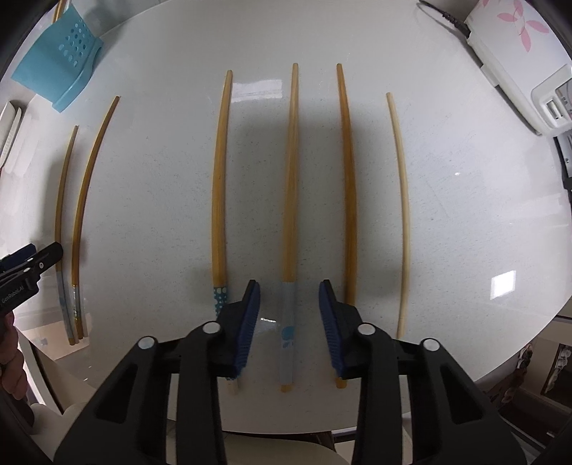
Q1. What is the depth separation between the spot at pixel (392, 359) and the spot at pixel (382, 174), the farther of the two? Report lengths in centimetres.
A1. The spot at pixel (382, 174) is farther by 7.7 centimeters.

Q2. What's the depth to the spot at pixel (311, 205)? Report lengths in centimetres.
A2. It's roughly 13.4 centimeters from the lens.

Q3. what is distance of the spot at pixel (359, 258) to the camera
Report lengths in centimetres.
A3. Approximately 13.2 centimeters.

